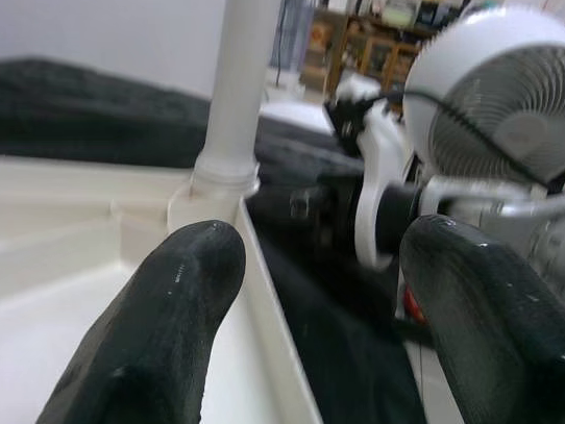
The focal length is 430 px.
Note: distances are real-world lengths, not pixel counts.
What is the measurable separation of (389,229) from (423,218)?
166 mm

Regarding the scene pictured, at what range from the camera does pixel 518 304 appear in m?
0.063

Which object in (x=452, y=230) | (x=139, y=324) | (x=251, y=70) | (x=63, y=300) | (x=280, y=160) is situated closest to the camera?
(x=139, y=324)

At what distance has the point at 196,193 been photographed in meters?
0.318

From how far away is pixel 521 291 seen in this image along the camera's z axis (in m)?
0.065

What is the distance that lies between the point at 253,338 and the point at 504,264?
172mm

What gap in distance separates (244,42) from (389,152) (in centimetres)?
13.6

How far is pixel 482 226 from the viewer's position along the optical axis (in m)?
0.243

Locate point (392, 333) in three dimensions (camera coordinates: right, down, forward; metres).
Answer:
(0.065, 0.072, 0.250)

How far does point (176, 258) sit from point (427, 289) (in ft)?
0.168

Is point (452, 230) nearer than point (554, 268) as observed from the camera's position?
Yes

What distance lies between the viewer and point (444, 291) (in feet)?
0.264

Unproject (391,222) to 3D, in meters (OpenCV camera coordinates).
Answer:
(0.066, 0.006, 0.255)

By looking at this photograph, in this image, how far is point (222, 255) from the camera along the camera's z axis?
0.285ft

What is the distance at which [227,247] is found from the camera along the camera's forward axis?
91mm

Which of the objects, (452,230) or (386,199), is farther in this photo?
(386,199)

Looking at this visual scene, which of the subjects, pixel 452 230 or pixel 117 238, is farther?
pixel 117 238

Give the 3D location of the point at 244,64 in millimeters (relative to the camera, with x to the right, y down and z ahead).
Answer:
(-28, -109, 312)

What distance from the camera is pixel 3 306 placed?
210mm

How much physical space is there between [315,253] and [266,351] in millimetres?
106

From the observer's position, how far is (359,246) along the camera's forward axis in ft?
0.859

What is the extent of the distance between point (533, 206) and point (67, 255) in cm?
26.3

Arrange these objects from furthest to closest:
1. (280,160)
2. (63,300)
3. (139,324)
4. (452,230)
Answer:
(280,160)
(63,300)
(452,230)
(139,324)
